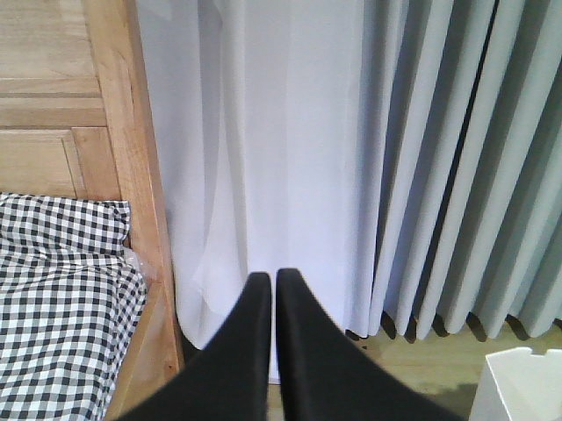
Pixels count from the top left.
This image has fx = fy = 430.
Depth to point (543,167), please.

Approx. 102 cm

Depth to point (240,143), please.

Approx. 84 cm

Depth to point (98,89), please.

Approx. 72 cm

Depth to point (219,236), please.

Approx. 100 cm

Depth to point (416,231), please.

Approx. 109 cm

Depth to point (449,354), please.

Approx. 122 cm

